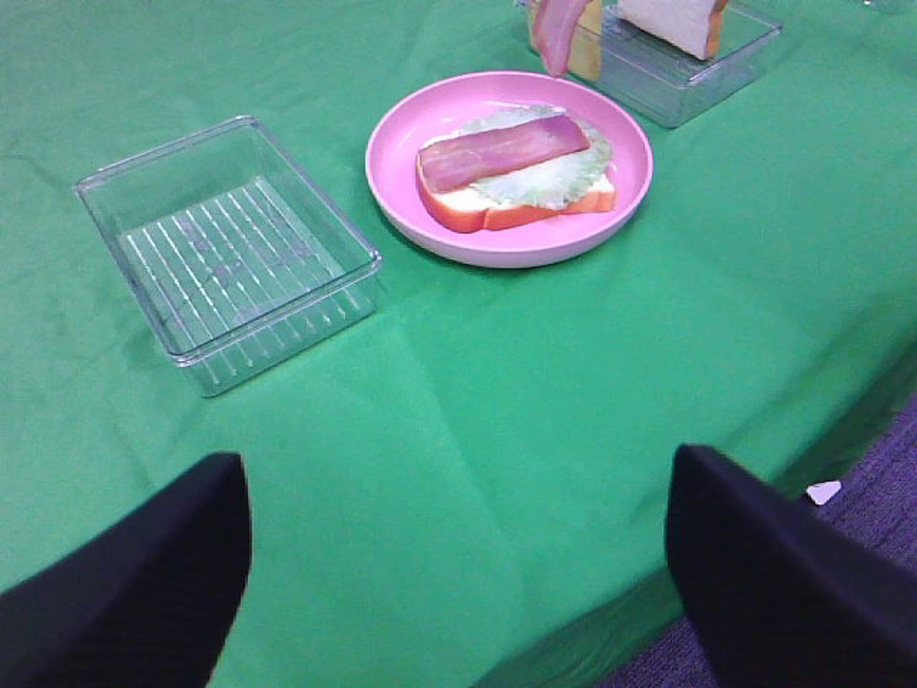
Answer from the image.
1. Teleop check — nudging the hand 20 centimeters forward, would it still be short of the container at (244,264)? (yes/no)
Yes.
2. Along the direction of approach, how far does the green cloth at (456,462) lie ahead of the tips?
Around 238 millimeters.
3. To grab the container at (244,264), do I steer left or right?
Left.
